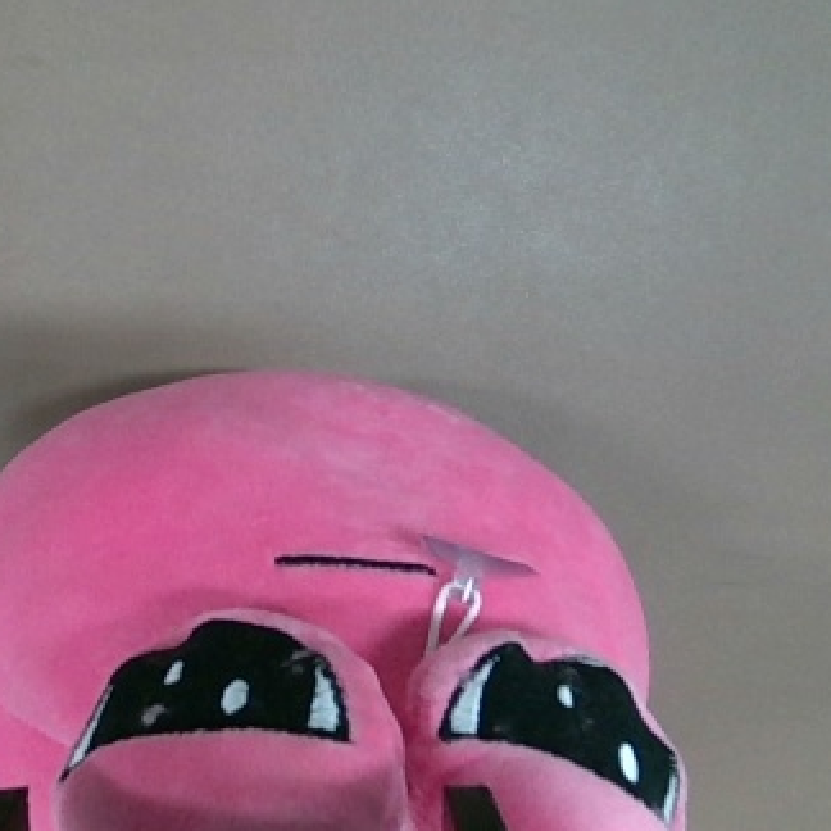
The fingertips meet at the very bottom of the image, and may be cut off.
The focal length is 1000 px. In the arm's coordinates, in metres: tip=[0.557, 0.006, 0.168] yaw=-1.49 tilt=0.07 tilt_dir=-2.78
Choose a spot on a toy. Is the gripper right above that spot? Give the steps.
Toy: pixel (247, 742)
Spot straight below the gripper: (235, 827)
Gap right in the image ≈ 0.002 m
Gap up in the image ≈ 0.014 m
Image right, in the arm's axes = (cos(yaw), sin(yaw)) = (cos(-1.49), sin(-1.49)) = (0.081, -0.997)
Image up, in the arm's axes = (-sin(yaw), cos(yaw)) = (0.997, 0.081)
Move = gap right × image right + gap up × image up = 0.002 × (0.081, -0.997) + 0.014 × (0.997, 0.081) = (0.014, -0.001) m
Goal = tip + move = (0.557, 0.006) + (0.014, -0.001) = (0.571, 0.005) m
Distance to move = √(0.014² + (-0.001)²) = 0.014 m
Lined up (within 0.02 m)? 0.014 < 0.02, so yes
